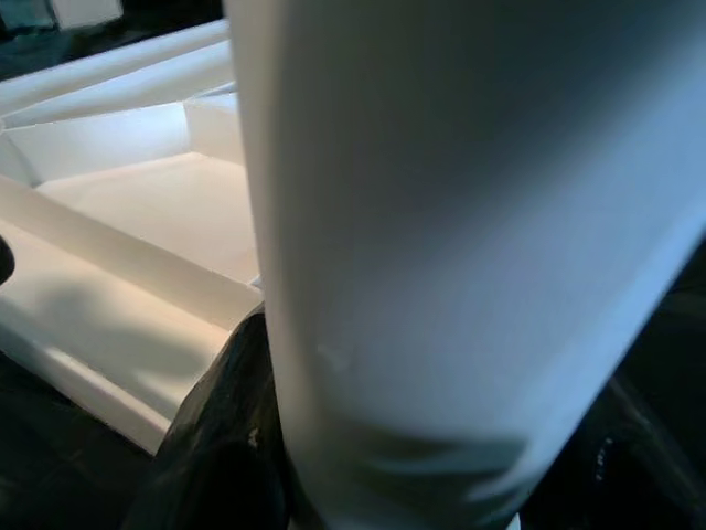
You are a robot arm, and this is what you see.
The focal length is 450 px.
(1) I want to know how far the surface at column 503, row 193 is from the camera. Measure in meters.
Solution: 0.042 meters.
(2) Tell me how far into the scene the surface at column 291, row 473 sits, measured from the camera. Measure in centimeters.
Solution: 6.2 centimeters.
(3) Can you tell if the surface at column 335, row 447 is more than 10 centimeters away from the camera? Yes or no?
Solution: No.
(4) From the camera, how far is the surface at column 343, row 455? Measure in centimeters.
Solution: 5.6 centimeters.
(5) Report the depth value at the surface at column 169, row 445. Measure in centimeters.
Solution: 5.9 centimeters.
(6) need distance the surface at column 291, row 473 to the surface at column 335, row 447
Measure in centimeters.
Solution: 1.1 centimeters.
